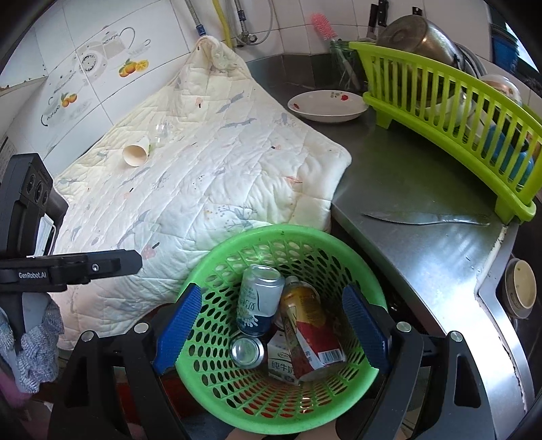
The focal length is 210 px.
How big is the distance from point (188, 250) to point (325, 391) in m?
0.28

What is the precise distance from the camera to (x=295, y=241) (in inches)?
11.72

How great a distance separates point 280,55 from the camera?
0.55 metres

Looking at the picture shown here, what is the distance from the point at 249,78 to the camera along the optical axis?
1.514 ft

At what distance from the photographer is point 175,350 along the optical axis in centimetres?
7.3

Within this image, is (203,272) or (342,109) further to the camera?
(342,109)

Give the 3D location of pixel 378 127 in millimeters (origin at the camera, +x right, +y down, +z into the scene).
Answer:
(224, -214, 350)

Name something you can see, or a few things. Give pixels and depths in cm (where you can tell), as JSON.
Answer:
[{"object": "clear plastic cup", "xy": [162, 130]}, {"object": "green mesh basket", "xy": [216, 271]}, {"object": "milk carton", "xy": [279, 366], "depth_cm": 30.6}, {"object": "pale can", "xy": [261, 294], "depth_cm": 29.3}, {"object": "paper cup", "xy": [136, 154], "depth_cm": 45.6}, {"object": "yellow-red drink pack", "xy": [308, 328], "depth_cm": 25.9}]

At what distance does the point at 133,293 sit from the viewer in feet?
0.92

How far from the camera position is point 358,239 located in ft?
0.79

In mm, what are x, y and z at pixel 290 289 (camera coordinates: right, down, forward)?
(32, 95, 324)

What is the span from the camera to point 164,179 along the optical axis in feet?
1.22

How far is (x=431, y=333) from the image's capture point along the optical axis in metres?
0.16

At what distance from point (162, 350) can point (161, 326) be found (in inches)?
0.48

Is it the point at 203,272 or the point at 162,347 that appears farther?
the point at 203,272

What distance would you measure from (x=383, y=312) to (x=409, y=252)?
15.8cm

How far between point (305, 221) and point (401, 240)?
5.19 inches

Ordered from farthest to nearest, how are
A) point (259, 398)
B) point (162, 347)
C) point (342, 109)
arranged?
point (342, 109), point (259, 398), point (162, 347)
